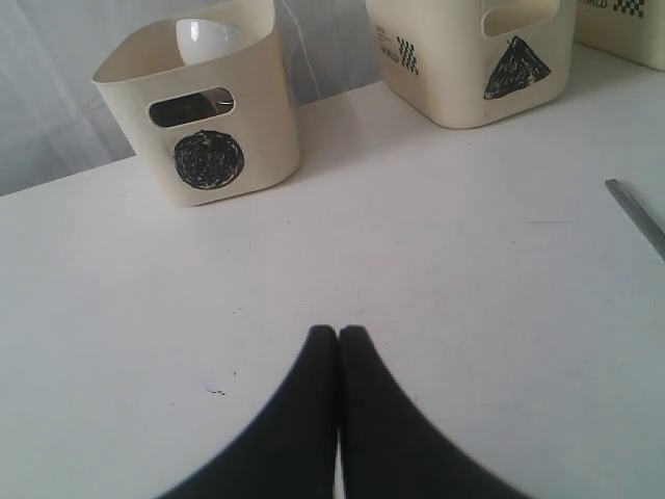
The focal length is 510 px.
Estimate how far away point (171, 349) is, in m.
0.359
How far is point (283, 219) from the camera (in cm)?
47.3
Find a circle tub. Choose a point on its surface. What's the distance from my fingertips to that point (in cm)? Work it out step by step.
Where the fingertips would meet: pixel (338, 362), depth ≈ 12.0 cm
Circle tub: pixel (197, 114), depth ≈ 47.7 cm
Ahead = object depth - fingertip depth = 47.7 - 12.0 = 35.7 cm
Right of the fingertips ≈ -12.5 cm
Down from the fingertips ≈ -13.6 cm
Straight-line distance = √(ahead² + right² + down²) = √(35.7² + (-12.5)² + (-13.6)²) = 40.2 cm
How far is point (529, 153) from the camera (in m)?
0.472
